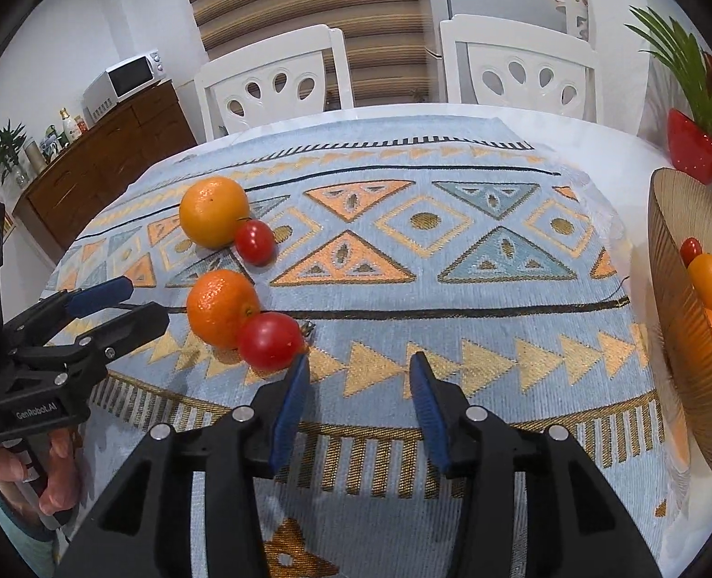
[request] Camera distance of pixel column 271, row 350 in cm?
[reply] 12.3 centimeters
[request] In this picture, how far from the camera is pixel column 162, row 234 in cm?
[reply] 23.6 centimeters
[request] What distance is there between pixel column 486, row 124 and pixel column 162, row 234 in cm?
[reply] 39.1 centimeters
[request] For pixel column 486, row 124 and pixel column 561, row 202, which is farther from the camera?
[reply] Pixel column 486, row 124
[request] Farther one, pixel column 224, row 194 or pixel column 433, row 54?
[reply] Pixel column 433, row 54
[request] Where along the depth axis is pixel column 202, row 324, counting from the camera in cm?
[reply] 12.4 centimeters
